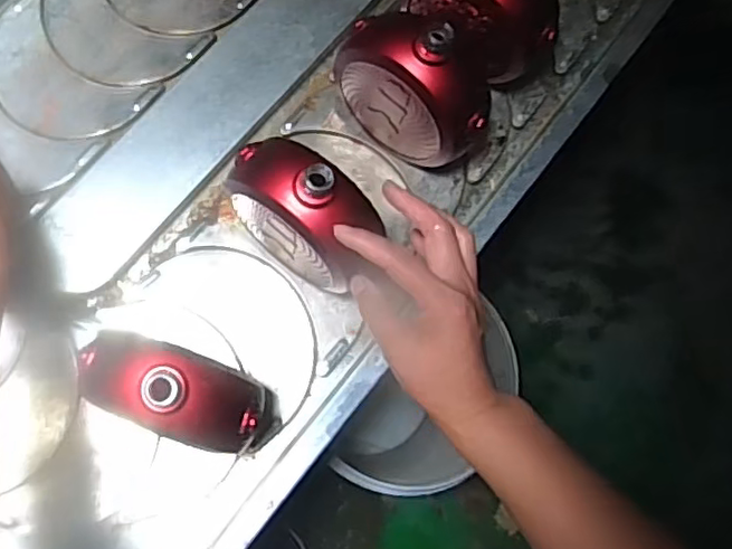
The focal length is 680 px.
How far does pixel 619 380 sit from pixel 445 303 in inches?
41.88

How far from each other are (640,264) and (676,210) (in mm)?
123

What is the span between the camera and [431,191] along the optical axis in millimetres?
654

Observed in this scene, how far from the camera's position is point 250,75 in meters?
0.63

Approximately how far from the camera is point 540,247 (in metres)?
1.38

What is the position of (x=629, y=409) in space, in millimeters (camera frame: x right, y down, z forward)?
(467, 238, 1391)

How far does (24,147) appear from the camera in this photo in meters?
0.59

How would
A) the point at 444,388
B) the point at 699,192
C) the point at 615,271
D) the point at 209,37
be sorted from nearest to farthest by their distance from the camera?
the point at 444,388 < the point at 209,37 < the point at 699,192 < the point at 615,271

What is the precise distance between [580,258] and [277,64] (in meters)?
0.93

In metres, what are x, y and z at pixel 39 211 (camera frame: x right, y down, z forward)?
(-0.299, -0.057, 0.575)

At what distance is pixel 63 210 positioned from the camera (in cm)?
58.3

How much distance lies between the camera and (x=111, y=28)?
0.63 m

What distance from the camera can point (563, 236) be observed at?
1393mm

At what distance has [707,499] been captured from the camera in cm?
129.7

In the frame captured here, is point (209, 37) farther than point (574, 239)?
No

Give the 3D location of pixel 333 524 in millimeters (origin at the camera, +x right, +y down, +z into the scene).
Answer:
(-67, 423, 1225)

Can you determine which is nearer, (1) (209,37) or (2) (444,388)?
(2) (444,388)

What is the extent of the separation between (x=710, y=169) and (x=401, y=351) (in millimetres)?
989

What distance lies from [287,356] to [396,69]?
0.858ft

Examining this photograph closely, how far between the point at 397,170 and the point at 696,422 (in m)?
0.98

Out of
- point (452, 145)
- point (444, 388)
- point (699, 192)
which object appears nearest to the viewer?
point (444, 388)

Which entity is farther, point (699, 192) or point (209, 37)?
point (699, 192)

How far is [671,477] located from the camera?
4.451ft
